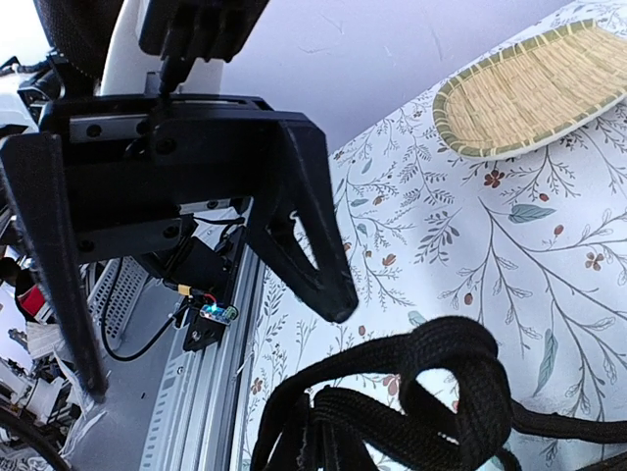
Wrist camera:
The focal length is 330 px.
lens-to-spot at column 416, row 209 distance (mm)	270
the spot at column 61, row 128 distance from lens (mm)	90
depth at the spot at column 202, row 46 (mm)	89
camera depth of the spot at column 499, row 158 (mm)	194
